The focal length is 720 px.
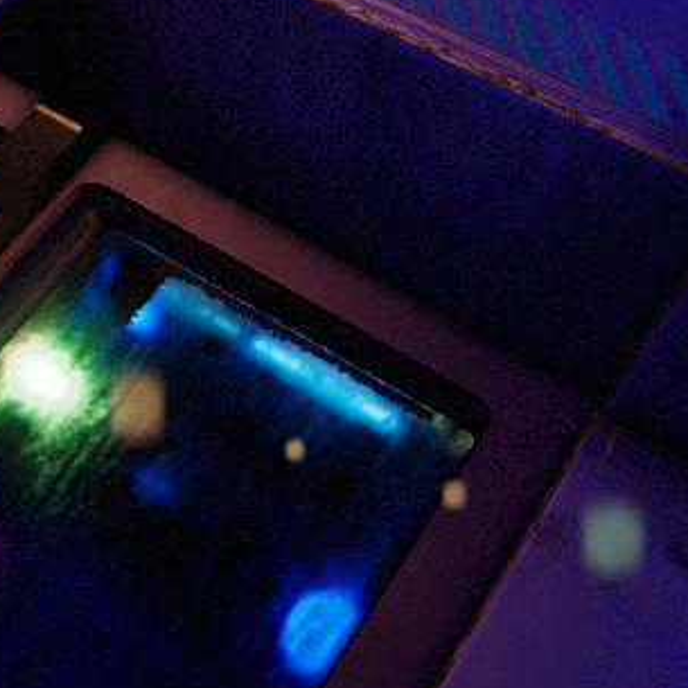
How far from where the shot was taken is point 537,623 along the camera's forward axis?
1259mm

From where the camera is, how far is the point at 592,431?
143cm

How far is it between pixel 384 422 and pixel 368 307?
0.93 ft

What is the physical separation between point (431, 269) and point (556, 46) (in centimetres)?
49

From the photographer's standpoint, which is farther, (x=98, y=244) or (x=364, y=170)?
(x=98, y=244)

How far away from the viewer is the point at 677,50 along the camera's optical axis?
1.32 m

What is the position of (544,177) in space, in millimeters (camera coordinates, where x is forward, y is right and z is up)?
(1367, 364, 286)

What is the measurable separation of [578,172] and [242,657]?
1.20 metres

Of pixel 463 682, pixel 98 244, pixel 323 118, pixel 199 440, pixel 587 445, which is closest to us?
pixel 463 682

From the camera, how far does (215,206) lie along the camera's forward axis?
1890 mm

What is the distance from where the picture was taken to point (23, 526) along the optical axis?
5.56 feet

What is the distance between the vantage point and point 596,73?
1.31m

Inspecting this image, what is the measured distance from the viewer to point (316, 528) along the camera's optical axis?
1.66 m

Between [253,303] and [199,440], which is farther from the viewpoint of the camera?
[253,303]

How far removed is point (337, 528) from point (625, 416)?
69 centimetres

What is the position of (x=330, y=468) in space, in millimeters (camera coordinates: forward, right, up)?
(1732, -32, -312)

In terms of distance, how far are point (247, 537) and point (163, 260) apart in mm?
813

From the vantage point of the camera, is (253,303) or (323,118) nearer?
(323,118)

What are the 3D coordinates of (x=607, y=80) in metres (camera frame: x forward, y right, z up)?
(1.30, 0.45, 0.43)

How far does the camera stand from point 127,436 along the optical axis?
1797mm

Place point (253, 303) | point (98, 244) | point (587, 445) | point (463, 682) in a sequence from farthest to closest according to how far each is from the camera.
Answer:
1. point (98, 244)
2. point (253, 303)
3. point (587, 445)
4. point (463, 682)

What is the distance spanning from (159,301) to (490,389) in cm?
92

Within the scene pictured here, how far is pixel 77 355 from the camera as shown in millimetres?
1911
